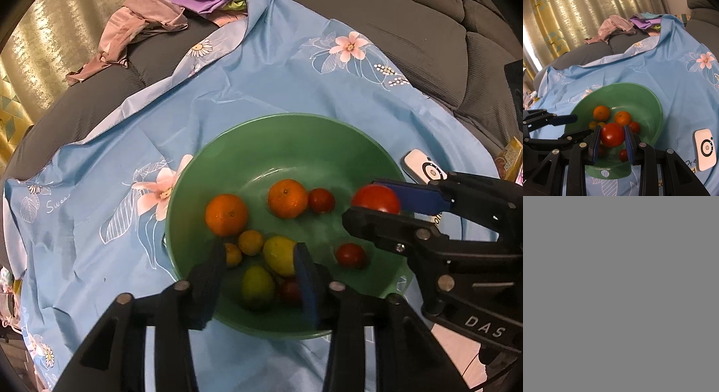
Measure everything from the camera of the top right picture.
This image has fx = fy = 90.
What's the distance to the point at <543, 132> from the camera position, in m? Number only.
0.276

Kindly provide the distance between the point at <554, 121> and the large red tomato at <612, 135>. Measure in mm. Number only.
108

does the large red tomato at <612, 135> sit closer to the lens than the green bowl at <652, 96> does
yes

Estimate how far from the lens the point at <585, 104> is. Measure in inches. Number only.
9.4

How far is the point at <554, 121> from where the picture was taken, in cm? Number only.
12.5

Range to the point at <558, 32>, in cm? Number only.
68.8

